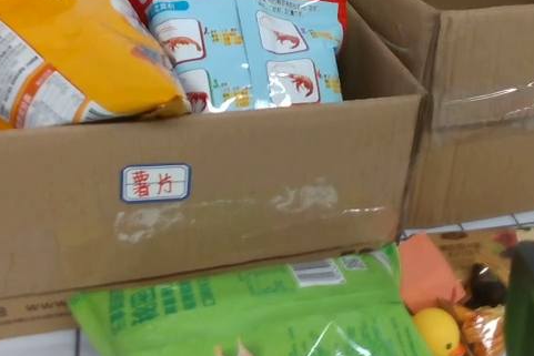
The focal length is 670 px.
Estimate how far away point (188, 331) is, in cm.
35.1
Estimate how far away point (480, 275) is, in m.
0.455
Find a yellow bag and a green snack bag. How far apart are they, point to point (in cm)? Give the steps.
Yellow bag: pixel (49, 49), depth ≈ 36.1 cm
Green snack bag: pixel (320, 318), depth ≈ 36.4 cm
Difference across the image ≈ 20.6 cm
Depth difference = 36.4 - 36.1 = 0.3 cm
Total distance = √(difference across the image² + depth difference²) = √(20.6² + 0.3²) = 20.6 cm
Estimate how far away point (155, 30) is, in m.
0.432
